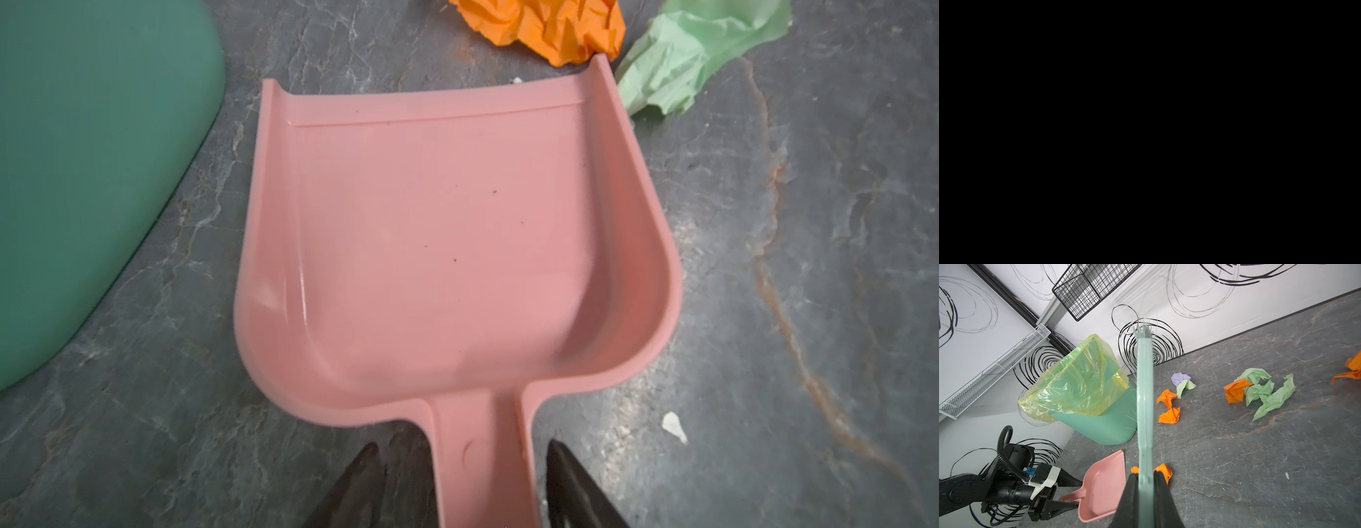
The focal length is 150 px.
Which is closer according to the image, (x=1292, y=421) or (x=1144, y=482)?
(x=1144, y=482)

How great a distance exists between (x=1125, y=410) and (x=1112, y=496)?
20.5 cm

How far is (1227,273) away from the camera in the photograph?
405mm

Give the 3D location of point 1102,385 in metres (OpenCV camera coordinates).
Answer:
(-0.104, -0.023, 0.363)

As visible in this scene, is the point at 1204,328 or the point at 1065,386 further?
the point at 1204,328

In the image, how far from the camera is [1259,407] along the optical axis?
0.921ft

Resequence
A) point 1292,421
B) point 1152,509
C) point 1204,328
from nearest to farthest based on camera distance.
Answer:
1. point 1152,509
2. point 1292,421
3. point 1204,328

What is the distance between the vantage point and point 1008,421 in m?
0.615

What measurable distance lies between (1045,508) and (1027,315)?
2.518 ft

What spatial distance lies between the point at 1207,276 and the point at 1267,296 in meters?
0.172

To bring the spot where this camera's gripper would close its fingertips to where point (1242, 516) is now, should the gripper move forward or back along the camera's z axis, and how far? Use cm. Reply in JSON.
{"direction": "forward", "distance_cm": 12.1}

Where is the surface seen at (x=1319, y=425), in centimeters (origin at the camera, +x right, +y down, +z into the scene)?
(26.7, 4.3, 22.5)

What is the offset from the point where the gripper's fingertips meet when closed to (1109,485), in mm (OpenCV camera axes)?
(-93, 176, 301)

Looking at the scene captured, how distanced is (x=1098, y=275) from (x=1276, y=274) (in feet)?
1.634

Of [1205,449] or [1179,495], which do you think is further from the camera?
[1205,449]

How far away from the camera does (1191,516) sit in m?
0.250

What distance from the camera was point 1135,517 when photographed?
0.062 meters

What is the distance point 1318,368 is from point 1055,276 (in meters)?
0.808

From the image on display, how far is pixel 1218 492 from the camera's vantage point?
0.814ft

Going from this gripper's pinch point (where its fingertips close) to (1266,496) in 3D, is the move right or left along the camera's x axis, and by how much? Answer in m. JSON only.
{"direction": "right", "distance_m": 0.177}

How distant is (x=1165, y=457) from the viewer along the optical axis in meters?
0.348

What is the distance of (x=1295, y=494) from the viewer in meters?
0.198

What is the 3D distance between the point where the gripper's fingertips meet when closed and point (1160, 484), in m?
0.019

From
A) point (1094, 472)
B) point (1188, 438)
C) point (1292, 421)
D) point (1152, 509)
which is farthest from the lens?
point (1094, 472)

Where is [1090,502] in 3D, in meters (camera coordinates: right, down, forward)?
(-0.145, 0.266, 0.394)

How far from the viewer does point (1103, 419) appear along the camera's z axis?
381 millimetres

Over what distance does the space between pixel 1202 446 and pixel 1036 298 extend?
85.4 centimetres
